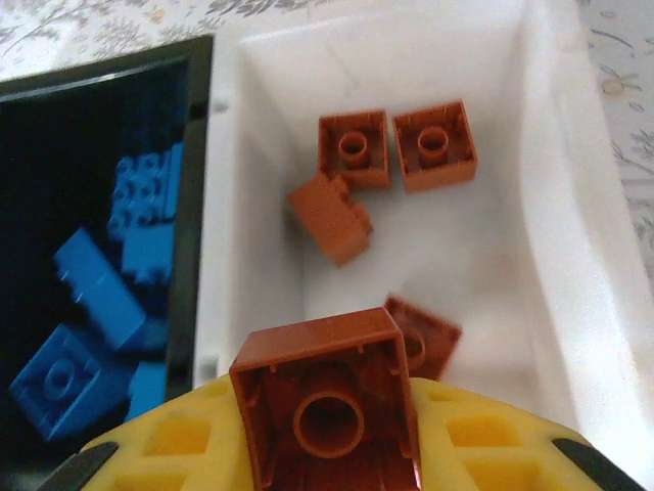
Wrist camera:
<question>Estimate how far from the lens the point at (485, 135) is. Use inches. Round it. Spell it out.</question>
<answer>eight inches</answer>
<question>Find which of the white tray at (582, 266) and the orange brick at (327, 380) lies farther from the camera.</question>
<answer>the white tray</answer>
<question>Estimate how far from the lens the point at (400, 215) is. Use inches. Round it. Spell it out.</question>
<answer>eight inches</answer>
<question>How far into the scene is the point at (533, 42), counting from the camera? Use inches. Round it. Spell it out.</question>
<answer>five inches</answer>
<question>Work out whether the point at (257, 143) or the point at (417, 115) is the more distant one.</question>
<answer>the point at (417, 115)</answer>
